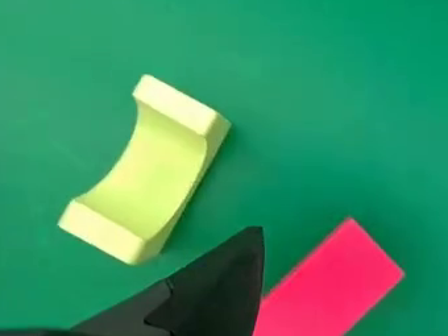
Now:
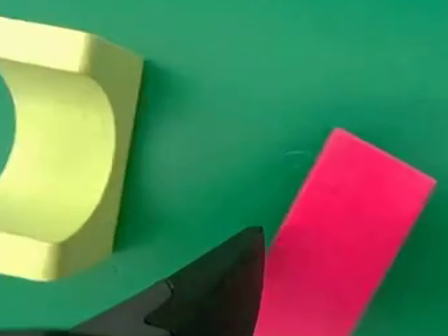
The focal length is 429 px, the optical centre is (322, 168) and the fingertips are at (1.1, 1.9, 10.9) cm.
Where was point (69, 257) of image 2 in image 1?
[146, 251]
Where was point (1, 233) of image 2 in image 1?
[111, 222]
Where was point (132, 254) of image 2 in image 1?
[173, 257]
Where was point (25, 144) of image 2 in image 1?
[133, 159]
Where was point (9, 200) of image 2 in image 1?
[112, 198]
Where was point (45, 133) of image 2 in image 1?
[149, 155]
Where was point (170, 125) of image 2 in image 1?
[230, 173]
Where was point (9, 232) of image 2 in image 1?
[118, 223]
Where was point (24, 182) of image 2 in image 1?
[124, 186]
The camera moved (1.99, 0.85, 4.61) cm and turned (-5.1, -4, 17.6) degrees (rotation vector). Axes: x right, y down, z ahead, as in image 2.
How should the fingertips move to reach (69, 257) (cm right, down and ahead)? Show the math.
In image 1: (146, 251)
Lens distortion: small
With the camera's turn undone = (146, 251) rotated by (5.1, 4, -17.6) degrees = (208, 254)
Disparity in x = 208 - 69 = 139 px
Pixels from centre = 208 - 322 = -114 px
Depth = (focal length · move right - pixels from centre · move ahead) / disparity = (429 · 1.99 - (-114) · 4.61) / 139 = (853.71 - (-525.54)) / 139 = 1379.25 / 139 = 9.9 cm
Right of the camera = (x - centre x) · depth / focal length = (69 - 322) · 9.9 / 429 = -5.8 cm
Down from the camera = (y - centre y) · depth / focal length = (257 - 168) · 9.9 / 429 = 2.1 cm
Offset = (right, down, depth) - fingertips = (-5.8, 2.1, 9.9) - (1.1, 1.9, 10.9) = (-6.9, 0.2, -1.0) cm
If I closed now, would that point be between the fingertips? no
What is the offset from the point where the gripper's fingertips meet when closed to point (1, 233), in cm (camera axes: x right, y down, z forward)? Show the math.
In image 1: (111, 222)
Lens distortion: small
With the camera's turn undone = (111, 222) rotated by (5.1, 4, -17.6) degrees = (168, 237)
Disparity in x = 168 - 1 = 167 px
Pixels from centre = 168 - 322 = -154 px
Depth = (focal length · move right - pixels from centre · move ahead) / disparity = (429 · 1.99 - (-154) · 4.61) / 167 = (853.71 - (-709.94)) / 167 = 1563.65 / 167 = 9.4 cm
Right of the camera = (x - centre x) · depth / focal length = (1 - 322) · 9.4 / 429 = -7.0 cm
Down from the camera = (y - centre y) · depth / focal length = (233 - 168) · 9.4 / 429 = 1.4 cm
Offset = (right, down, depth) - fingertips = (-7.0, 1.4, 9.4) - (1.1, 1.9, 10.9) = (-8.1, -0.5, -1.5) cm
If I closed now, would that point be between the fingertips? no
